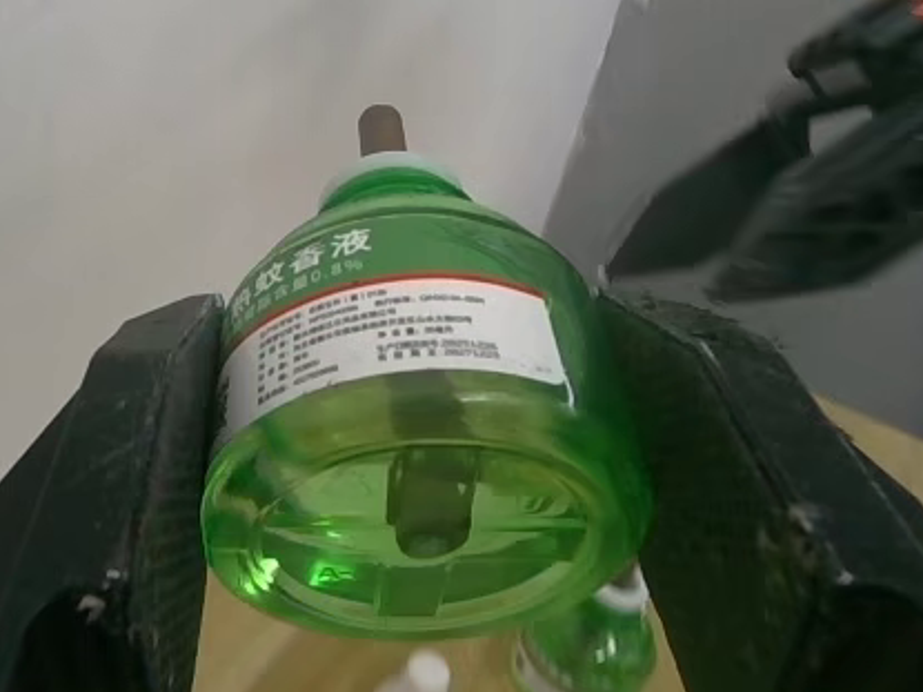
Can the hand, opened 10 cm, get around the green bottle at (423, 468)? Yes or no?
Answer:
yes
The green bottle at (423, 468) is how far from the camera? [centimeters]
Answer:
7.5
